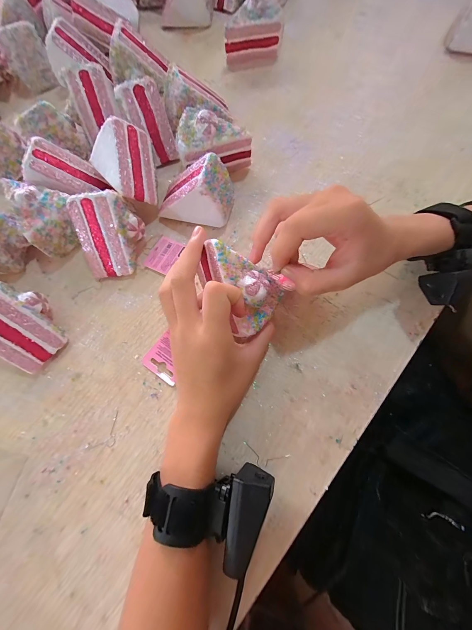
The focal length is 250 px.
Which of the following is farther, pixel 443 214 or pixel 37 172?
pixel 37 172

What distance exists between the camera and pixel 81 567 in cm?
21.5

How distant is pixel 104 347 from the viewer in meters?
0.274

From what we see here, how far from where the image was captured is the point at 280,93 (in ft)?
1.255

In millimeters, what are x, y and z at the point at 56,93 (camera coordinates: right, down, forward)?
(-289, -357, 403)

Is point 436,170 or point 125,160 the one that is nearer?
point 125,160

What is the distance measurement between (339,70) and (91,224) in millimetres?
444

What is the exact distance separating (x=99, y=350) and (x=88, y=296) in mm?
67

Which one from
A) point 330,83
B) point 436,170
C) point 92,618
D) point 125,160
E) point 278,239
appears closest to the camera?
point 278,239

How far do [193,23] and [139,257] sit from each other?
0.443m

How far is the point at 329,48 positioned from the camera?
411mm

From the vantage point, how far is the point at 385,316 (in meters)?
0.274

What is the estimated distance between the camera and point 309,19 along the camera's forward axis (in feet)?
1.403

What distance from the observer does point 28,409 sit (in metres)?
0.257

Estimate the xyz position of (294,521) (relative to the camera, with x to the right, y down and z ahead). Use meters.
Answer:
(0.051, 0.181, 0.220)

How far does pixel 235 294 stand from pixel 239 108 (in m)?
0.341

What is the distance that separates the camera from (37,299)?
263mm

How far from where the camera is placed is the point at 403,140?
1.137 feet

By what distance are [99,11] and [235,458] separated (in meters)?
0.610

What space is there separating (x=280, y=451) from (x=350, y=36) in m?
0.633

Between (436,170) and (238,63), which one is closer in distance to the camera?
(436,170)

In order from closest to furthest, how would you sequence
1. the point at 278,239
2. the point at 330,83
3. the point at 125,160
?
the point at 278,239 → the point at 125,160 → the point at 330,83

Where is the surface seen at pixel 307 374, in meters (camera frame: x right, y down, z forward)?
(0.074, 0.061, 0.258)
